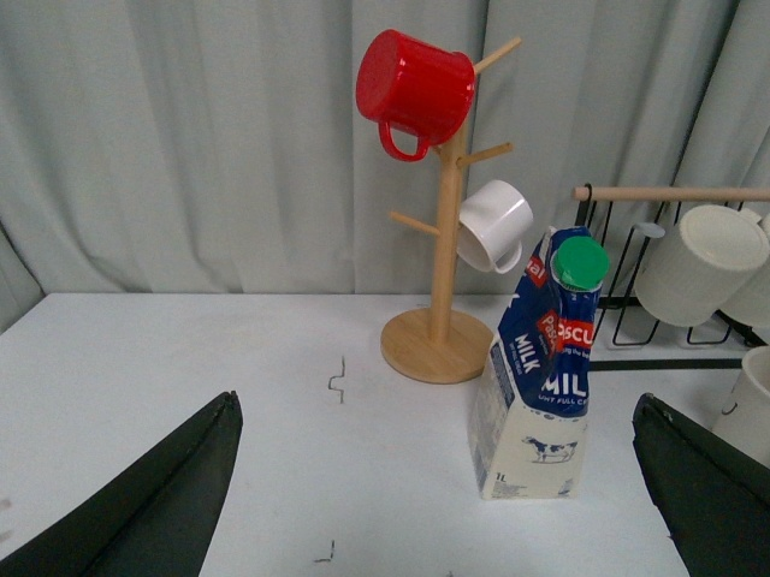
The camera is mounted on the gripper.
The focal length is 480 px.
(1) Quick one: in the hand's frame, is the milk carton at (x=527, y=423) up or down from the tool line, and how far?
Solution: 15.1 cm down
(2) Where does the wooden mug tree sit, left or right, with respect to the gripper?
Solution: right
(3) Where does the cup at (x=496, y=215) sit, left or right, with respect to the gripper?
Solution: right
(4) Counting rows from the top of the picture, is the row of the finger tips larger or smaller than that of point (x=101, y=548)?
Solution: smaller
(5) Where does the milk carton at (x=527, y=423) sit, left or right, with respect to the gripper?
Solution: right
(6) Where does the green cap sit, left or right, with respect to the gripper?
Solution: right
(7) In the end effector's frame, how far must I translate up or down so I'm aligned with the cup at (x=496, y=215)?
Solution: 8.9 cm down
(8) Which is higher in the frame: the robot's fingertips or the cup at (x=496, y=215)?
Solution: the cup at (x=496, y=215)
